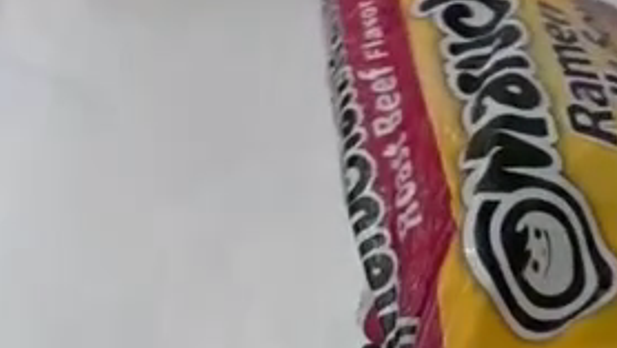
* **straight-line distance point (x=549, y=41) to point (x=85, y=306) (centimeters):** 30
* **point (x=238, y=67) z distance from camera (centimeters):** 34
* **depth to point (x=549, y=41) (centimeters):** 11
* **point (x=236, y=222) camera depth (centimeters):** 33
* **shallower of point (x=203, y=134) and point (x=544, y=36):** point (x=544, y=36)
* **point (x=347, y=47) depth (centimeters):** 11
